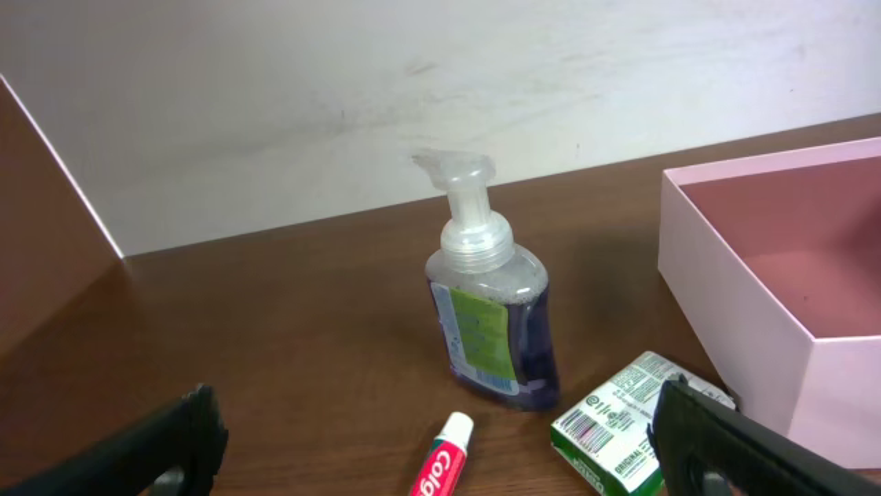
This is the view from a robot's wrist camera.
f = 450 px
How far do you have to raise or lower the gripper, in its own frame, to point straight at the green-white packet located at (621, 427)? Report lengths in centimetres. Positive means down. +10.6
what's the forward distance to the red toothpaste tube located at (441, 466) from the fingertips along the gripper's axis
Report lengths in centimetres. 9.7
How much should the hand move in the plane perpendicular to the gripper's axis to point right at the red toothpaste tube located at (441, 466)? Report lengths in centimetres. Count right and down as positive. [+0.1, +14.4]
Relative to the gripper, how far over to the left or right is the green-white packet located at (621, 427)? Report lengths in centimetres. Count right as positive. +9.1
How far is the green-white packet located at (621, 427) beyond where the jaws currently end, along the gripper axis? Report lengths in centimetres. 9.0
